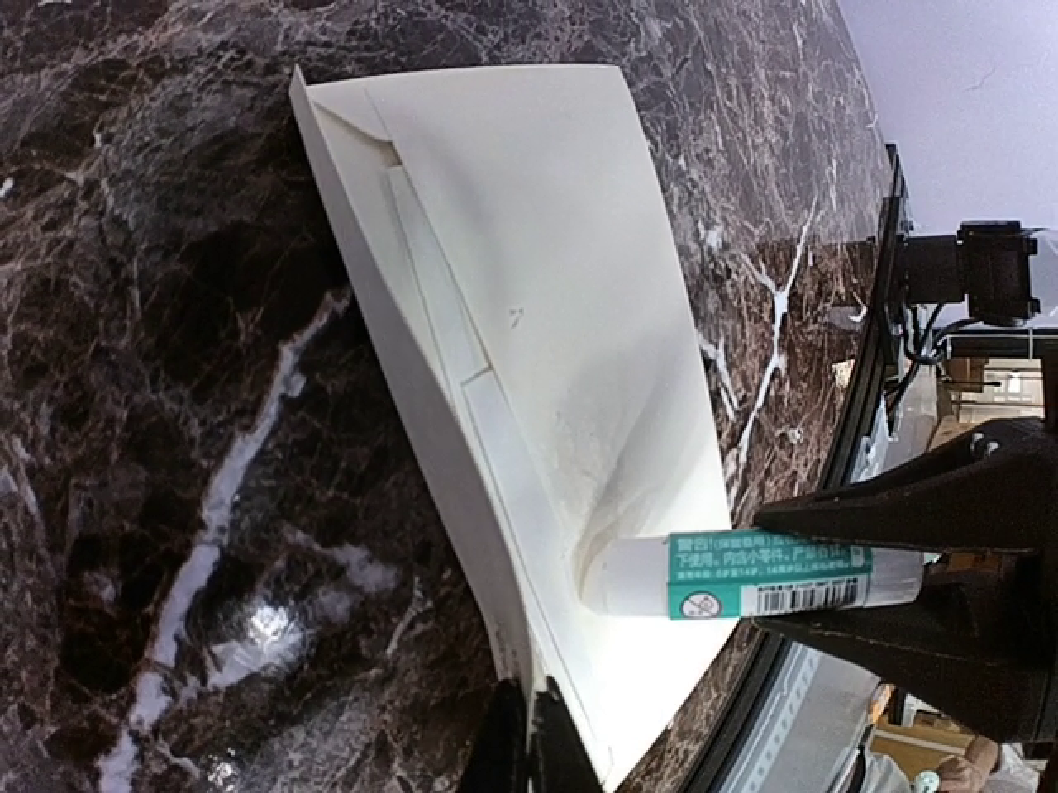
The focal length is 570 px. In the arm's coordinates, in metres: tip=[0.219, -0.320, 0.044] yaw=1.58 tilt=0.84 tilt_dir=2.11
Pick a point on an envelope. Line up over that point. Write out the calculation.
Envelope: at (493, 202)
Where the gripper would land: (429, 645)
Error right in the image ≈ 0.018 m
Error up in the image ≈ 0.098 m
Image right, in the arm's axes = (cos(yaw), sin(yaw)) = (cos(1.58), sin(1.58)) = (-0.009, 1.000)
Image up, in the arm's axes = (-sin(yaw), cos(yaw)) = (-1.000, -0.009)
Move = error right × image right + error up × image up = 0.018 × (-0.009, 1.000) + 0.098 × (-1.000, -0.009) = (-0.098, 0.017) m
Target = tip + move = (0.219, -0.320) + (-0.098, 0.017) = (0.121, -0.303) m
Distance to move = √((-0.098)² + 0.017²) = 0.099 m
Lined up to begin with (within 0.02 m)? 0.099 ≥ 0.02, so no
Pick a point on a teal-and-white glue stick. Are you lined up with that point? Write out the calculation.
Teal-and-white glue stick: at (744, 570)
Where the gripper would land: (429, 645)
Error right in the image ≈ 0.059 m
Error up in the image ≈ 0.011 m
Image right, in the arm's axes = (cos(yaw), sin(yaw)) = (cos(1.58), sin(1.58)) = (-0.009, 1.000)
Image up, in the arm's axes = (-sin(yaw), cos(yaw)) = (-1.000, -0.009)
Move = error right × image right + error up × image up = 0.059 × (-0.009, 1.000) + 0.011 × (-1.000, -0.009) = (-0.012, 0.059) m
Target = tip + move = (0.219, -0.320) + (-0.012, 0.059) = (0.207, -0.261) m
Distance to move = √((-0.012)² + 0.059²) = 0.060 m
Lined up (within 0.02 m)? 0.060 ≥ 0.02, so no
